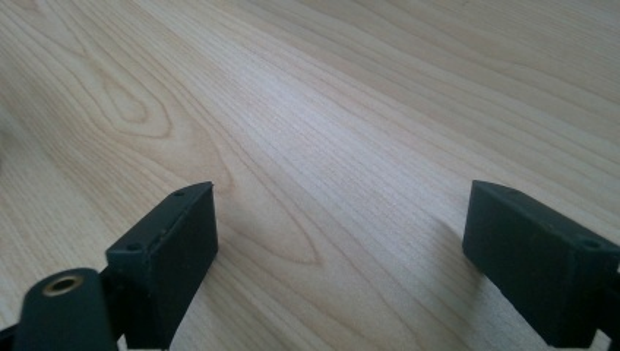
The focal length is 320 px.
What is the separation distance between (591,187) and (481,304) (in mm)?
62

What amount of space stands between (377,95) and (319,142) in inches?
1.36

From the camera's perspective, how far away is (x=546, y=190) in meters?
0.112

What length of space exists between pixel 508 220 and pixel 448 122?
0.212ft

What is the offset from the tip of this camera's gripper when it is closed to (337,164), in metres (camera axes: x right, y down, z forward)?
(0.001, -0.011, 0.005)

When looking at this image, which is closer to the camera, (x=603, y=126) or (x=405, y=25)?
(x=603, y=126)

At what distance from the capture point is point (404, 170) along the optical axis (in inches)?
4.58

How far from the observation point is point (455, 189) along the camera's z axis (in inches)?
4.42

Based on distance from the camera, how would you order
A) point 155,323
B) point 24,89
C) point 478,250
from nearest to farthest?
point 155,323
point 478,250
point 24,89

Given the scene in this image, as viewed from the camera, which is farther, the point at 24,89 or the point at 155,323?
the point at 24,89

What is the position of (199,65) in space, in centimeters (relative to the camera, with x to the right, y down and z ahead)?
(-5.0, -5.0, 14.4)

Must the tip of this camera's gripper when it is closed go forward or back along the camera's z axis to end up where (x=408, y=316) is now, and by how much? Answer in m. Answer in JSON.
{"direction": "back", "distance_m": 0.020}

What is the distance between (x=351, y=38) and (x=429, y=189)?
0.084 metres

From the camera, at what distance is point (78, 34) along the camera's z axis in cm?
15.6

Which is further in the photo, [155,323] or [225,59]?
[225,59]

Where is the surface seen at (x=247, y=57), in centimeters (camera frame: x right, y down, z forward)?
(-2.8, -5.4, 14.6)

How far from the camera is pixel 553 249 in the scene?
6.0cm

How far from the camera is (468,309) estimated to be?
0.305ft

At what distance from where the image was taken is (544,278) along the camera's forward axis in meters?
0.062

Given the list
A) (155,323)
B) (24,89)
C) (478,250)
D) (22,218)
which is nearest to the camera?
(155,323)

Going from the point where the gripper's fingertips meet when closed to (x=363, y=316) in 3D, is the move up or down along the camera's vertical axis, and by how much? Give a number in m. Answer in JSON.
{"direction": "down", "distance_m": 0.035}

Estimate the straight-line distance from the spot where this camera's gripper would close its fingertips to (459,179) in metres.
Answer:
0.046

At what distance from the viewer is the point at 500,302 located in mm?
94

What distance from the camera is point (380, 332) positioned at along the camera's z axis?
0.295 ft

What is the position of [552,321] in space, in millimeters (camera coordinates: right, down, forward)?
(47, 28, 61)

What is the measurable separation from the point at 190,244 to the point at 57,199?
7.4 centimetres

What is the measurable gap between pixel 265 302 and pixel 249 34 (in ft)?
0.406
